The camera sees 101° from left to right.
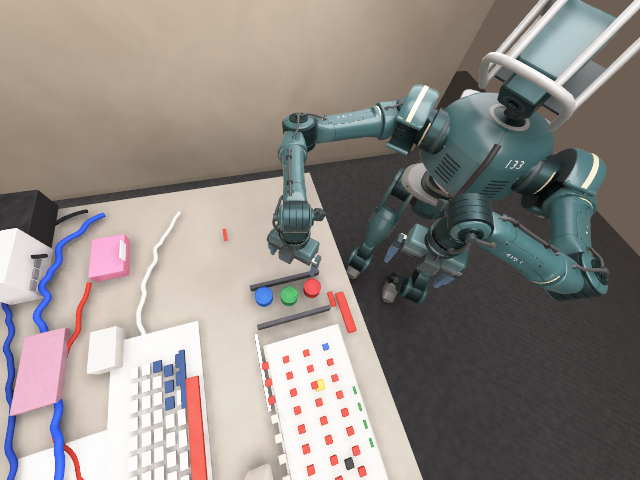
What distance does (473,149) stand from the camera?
2.123 feet

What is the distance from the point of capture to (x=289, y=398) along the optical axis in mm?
692

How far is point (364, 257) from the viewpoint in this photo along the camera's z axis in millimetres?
1231

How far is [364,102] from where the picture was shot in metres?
1.78

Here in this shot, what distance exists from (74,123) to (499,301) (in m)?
2.69

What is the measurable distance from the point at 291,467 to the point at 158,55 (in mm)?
1661

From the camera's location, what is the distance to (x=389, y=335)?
155.9cm

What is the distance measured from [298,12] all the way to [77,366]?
1591mm

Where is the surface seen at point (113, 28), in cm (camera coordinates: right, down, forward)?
(-85.9, -87.9, 109.5)

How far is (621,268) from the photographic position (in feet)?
6.59

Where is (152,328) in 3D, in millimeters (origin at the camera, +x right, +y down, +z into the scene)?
(-476, 251, 749)

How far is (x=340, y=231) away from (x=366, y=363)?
1.18 metres

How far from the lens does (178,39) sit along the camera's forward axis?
1.19 m

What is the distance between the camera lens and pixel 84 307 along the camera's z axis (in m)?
0.75

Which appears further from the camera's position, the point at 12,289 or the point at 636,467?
the point at 636,467

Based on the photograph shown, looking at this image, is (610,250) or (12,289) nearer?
(12,289)

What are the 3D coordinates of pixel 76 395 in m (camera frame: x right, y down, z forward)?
(-0.606, 0.387, 0.656)

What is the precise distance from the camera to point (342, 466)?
63.7 cm

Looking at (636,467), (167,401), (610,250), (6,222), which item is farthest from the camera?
(610,250)

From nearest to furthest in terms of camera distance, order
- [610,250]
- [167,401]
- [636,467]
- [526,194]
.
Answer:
[167,401] → [526,194] → [636,467] → [610,250]

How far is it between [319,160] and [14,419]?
1.98 metres

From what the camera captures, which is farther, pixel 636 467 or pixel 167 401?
pixel 636 467

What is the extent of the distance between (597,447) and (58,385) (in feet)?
7.78
